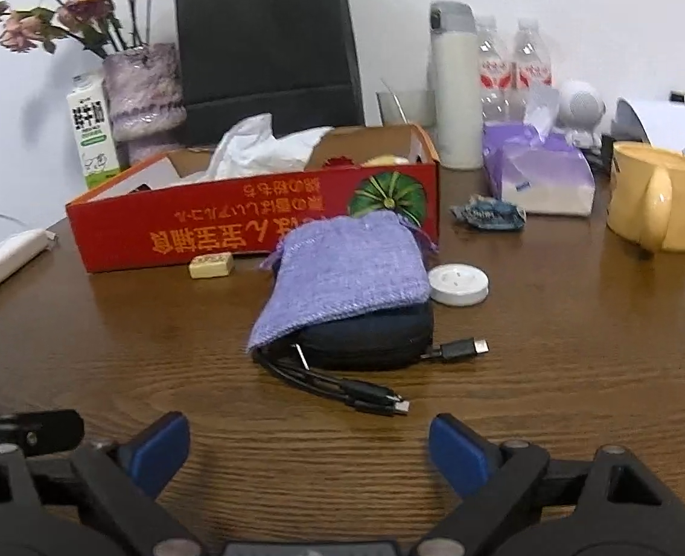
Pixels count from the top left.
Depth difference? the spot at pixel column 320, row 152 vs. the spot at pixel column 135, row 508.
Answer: 47.8 cm
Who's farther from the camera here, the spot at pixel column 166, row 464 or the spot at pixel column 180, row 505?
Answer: the spot at pixel column 180, row 505
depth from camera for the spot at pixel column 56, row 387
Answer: 22.7 cm
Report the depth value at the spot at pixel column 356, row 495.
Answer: 15.5 cm
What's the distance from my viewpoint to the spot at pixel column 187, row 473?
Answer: 16.8 cm
